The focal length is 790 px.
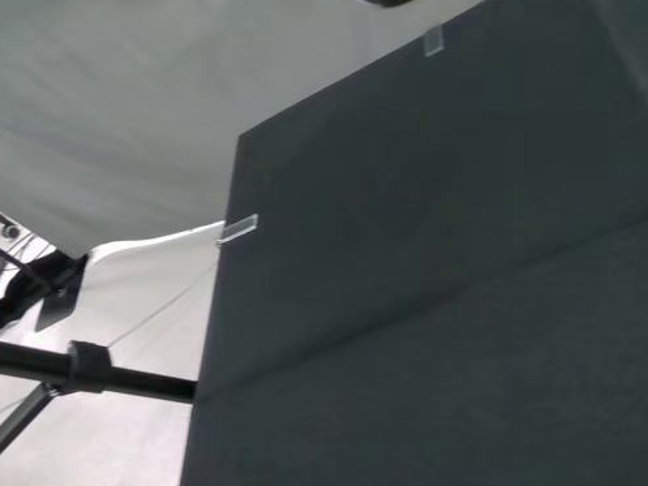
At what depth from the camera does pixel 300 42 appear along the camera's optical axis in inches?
59.85

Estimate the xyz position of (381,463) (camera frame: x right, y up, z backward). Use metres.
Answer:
(0.036, -0.140, -0.501)

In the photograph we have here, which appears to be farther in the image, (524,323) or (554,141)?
(554,141)

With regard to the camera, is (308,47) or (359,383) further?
(308,47)

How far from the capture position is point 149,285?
2.009 m

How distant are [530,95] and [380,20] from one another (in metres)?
0.861

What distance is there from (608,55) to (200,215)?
1.489 m

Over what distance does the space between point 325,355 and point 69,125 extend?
140.0 centimetres

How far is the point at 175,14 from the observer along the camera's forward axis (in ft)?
5.006

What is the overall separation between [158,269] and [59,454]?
0.502m

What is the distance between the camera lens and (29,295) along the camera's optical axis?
233.4cm

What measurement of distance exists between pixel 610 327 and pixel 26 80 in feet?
5.040

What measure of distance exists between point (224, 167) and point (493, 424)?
4.711 feet

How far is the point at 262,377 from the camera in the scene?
61.3cm

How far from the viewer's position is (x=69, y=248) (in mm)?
2206

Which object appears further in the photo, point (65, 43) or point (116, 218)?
point (116, 218)

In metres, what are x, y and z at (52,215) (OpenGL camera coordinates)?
(-0.699, 0.070, -2.108)

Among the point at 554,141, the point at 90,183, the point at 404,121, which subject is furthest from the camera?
the point at 90,183

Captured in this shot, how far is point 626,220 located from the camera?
507 millimetres

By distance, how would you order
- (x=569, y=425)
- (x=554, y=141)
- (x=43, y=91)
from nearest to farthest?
(x=569, y=425) < (x=554, y=141) < (x=43, y=91)

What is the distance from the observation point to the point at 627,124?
0.556 metres

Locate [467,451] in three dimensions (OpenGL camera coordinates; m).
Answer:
(0.085, -0.125, -0.470)

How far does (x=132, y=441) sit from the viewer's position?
165.0 cm
